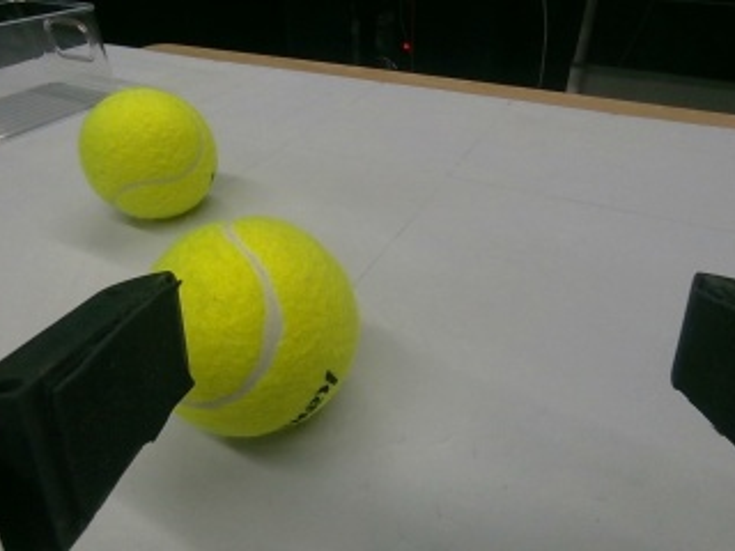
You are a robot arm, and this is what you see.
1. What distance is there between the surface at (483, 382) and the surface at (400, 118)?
25.6 centimeters
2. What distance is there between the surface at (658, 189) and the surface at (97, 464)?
30.7 centimeters
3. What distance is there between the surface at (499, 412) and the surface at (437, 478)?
3.3 centimeters
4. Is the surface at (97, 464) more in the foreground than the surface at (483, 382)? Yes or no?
yes
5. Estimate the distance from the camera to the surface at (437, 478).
14.9 centimeters
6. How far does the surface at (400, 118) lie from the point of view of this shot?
37.8 centimeters
